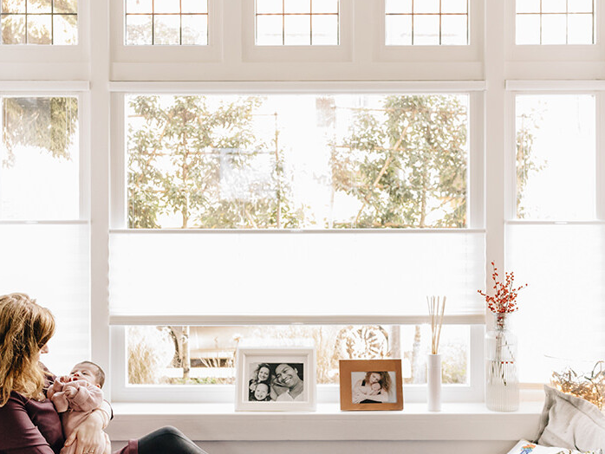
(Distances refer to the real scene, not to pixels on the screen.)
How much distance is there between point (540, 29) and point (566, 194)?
69 centimetres

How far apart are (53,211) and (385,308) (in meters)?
1.41

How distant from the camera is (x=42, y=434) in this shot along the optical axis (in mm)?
2370

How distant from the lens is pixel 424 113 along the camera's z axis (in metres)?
3.09

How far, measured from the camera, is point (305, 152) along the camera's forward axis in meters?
3.08

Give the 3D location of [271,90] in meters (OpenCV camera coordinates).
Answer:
(-0.13, -0.55, 3.01)

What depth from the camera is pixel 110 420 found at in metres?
2.78

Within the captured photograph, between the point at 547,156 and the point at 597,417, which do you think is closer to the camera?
the point at 597,417

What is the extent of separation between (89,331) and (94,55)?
3.65 ft

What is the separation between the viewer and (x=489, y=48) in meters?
3.02

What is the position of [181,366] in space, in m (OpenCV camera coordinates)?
(-0.50, 0.57, 3.08)

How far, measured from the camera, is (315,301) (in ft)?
9.92

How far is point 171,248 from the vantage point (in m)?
3.02

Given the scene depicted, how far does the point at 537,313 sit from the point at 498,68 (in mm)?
1004

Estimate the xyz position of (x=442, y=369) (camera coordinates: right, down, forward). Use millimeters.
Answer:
(577, 588, 3093)

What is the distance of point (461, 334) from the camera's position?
10.1ft

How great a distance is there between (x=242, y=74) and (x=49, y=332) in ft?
4.21

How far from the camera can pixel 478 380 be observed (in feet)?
10.1

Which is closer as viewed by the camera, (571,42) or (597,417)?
(597,417)

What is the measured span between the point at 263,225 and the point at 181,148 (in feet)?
1.53
